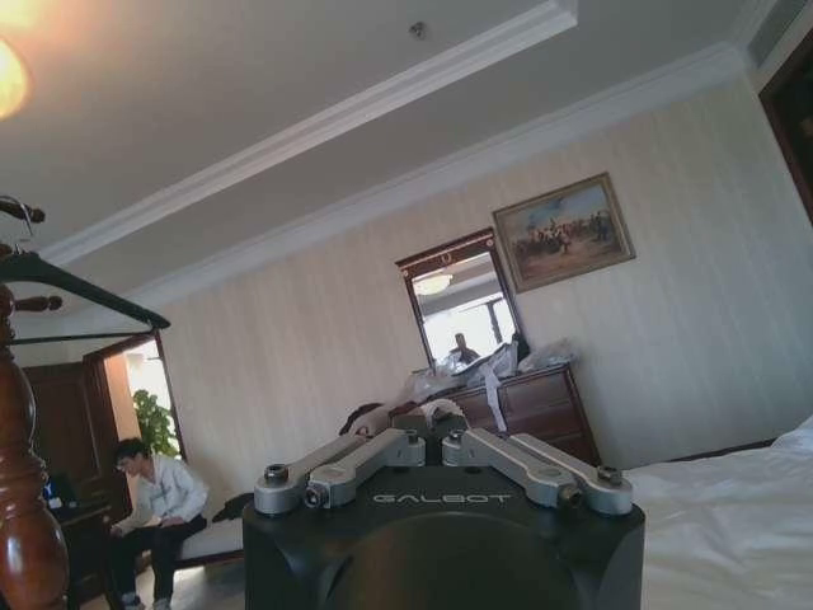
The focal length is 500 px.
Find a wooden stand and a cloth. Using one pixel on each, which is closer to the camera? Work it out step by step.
Wooden stand: at (32, 543), depth ≈ 71.1 cm
Cloth: at (179, 494), depth ≈ 360.0 cm
Depths: 71.1 < 360.0
Closer: wooden stand
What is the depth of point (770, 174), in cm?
305.1
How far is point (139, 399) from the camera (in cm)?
477.7
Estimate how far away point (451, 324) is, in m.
3.616
